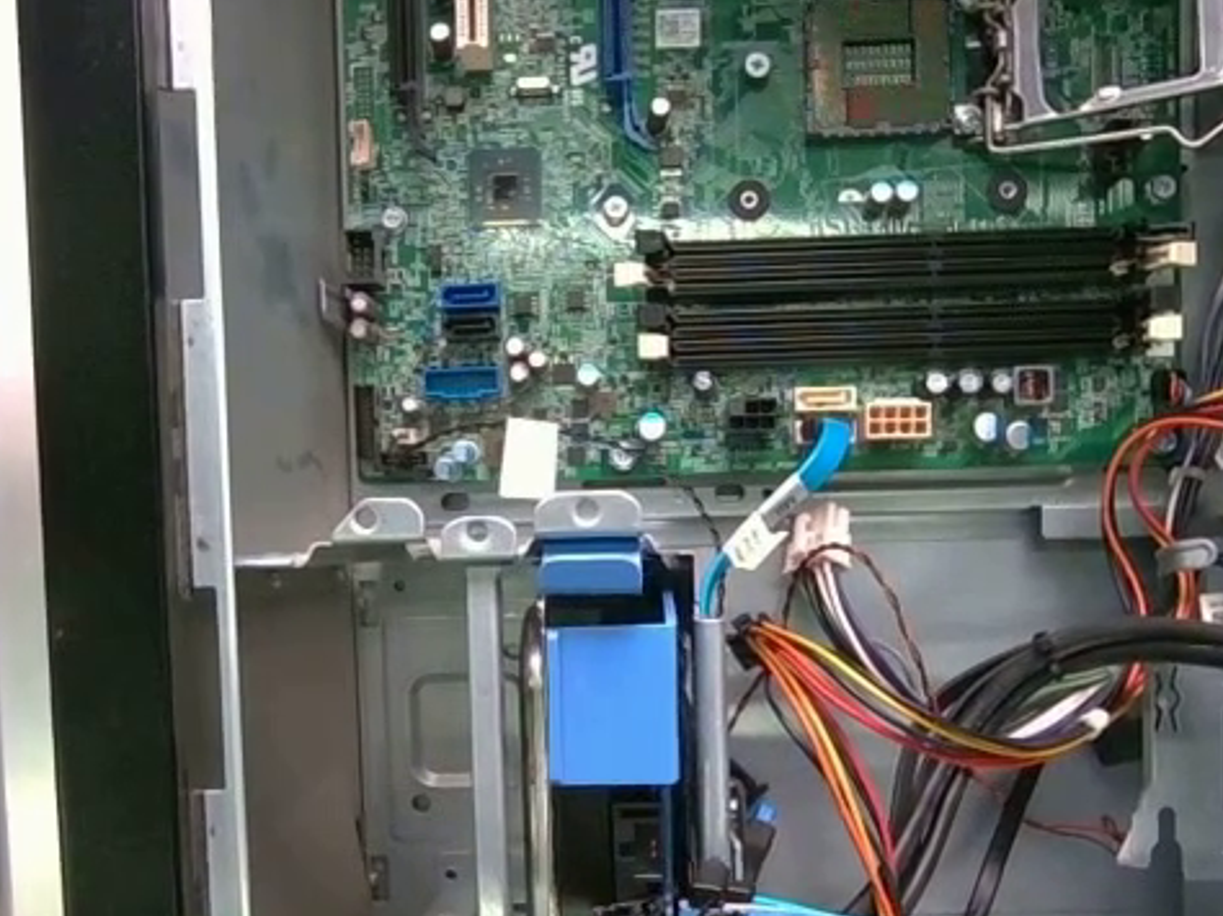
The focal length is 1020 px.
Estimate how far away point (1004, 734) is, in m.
0.263
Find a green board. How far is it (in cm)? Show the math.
Pixel: (708, 11)
Opposite edges: (349, 219), (1180, 219)
Size in the image = 1180 − 349 = 831 px
True size ≈ 24.5 cm
Distance from the camera = focal length × true size / size in the image = 1020 × 24.5 / 831 = 30.1 cm
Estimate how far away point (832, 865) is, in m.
0.321
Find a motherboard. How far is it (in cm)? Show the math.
Pixel: (685, 210)
Opposite edges: (347, 219), (1183, 219)
Size in the image = 1183 − 347 = 836 px
True size ≈ 24.7 cm
Distance from the camera = focal length × true size / size in the image = 1020 × 24.7 / 836 = 30.1 cm
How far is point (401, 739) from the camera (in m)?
0.328
